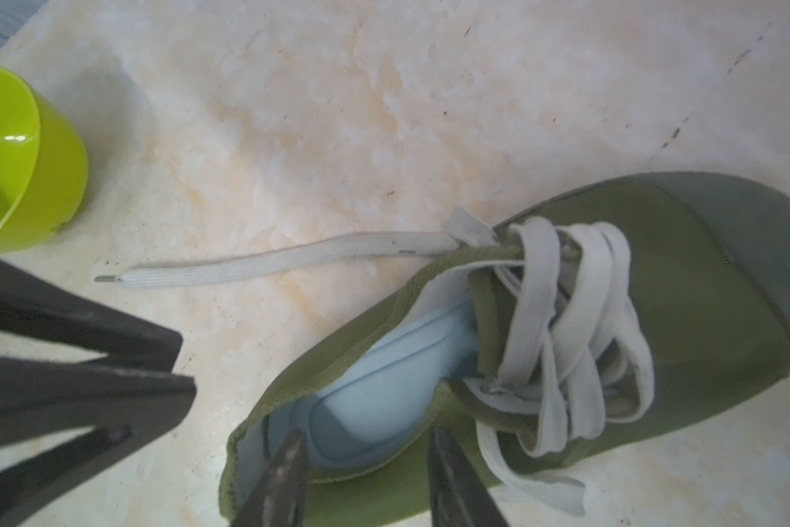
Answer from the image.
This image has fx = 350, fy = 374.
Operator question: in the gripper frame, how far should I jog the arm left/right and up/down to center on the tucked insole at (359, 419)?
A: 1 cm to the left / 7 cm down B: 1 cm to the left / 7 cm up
A
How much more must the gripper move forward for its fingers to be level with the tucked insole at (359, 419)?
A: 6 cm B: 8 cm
A
